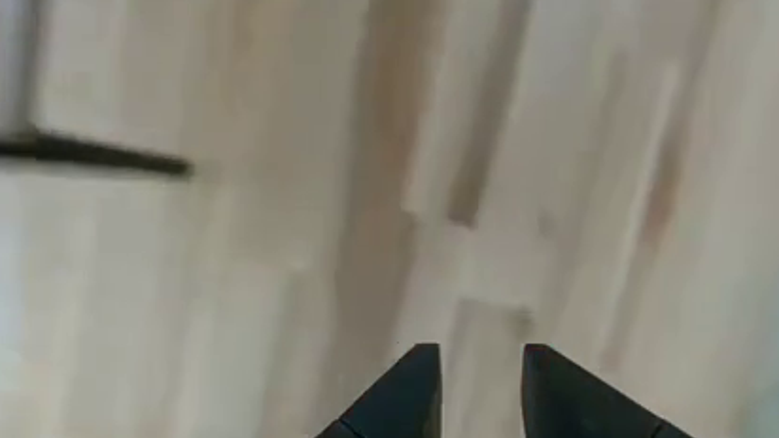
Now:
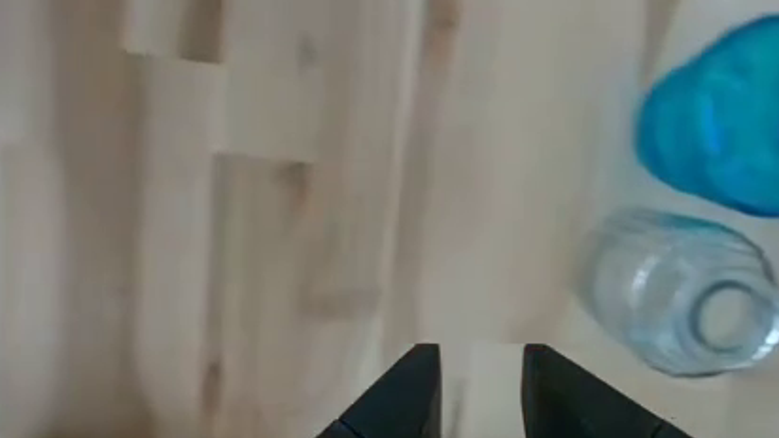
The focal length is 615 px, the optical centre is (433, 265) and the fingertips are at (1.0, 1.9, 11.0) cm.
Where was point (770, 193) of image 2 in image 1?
out of view
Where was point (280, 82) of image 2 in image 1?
[520, 245]
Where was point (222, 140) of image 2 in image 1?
[466, 287]
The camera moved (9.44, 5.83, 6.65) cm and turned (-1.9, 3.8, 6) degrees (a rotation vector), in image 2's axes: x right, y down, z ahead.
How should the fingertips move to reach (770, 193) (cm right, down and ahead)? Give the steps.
In image 1: out of view, so can't triangulate
Depth by eye ~ 21.1 cm
Right of the camera = (x - centre x) * depth / focal length = (770 - 433) * 21.1 / 615 = 11.6 cm
Down from the camera = (y - centre y) * depth / focal length = (193 - 265) * 21.1 / 615 = -2.5 cm
Offset = (right, down, depth) - fingertips = (11.6, -2.5, 21.1) - (1.0, 1.9, 11.0) = (10.6, -4.4, 10.1) cm
Between the fingers? no
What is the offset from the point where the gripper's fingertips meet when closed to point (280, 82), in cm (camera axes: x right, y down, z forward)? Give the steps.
In image 1: (520, 245)
Lens distortion: small
With the camera's turn undone = (520, 245) rotated by (1.9, -3.8, -6) degrees = (475, 218)
Parallax in x = 475 - 280 = 195 px
Pixels from centre = 475 - 433 = 42 px
Depth = (focal length * move right - pixels from centre * move ahead) / parallax = (615 * 9.44 - 42 * 6.65) / 195 = (5805.6 - 279.3) / 195 = 5526.3 / 195 = 28.3 cm
Right of the camera ~ -7.1 cm
Down from the camera ~ -8.6 cm
Offset = (right, down, depth) - fingertips = (-7.1, -8.6, 28.3) - (1.0, 1.9, 11.0) = (-8.1, -10.5, 17.3) cm
Between the fingers? no
